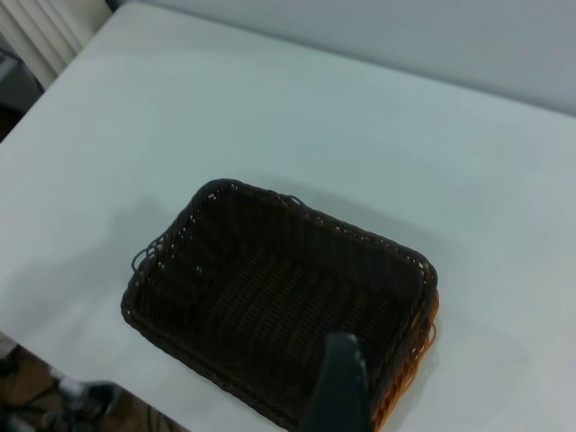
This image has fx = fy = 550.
(1) Estimate depth: the spot at (x=113, y=371).
Solution: It's about 70.1 cm away.
(2) The spot at (x=377, y=229) — depth?
Solution: The camera is 71.3 cm from the spot at (x=377, y=229).
(3) 50 cm — is the spot at (x=110, y=368) closer than that to the camera? (yes/no)
Solution: No.
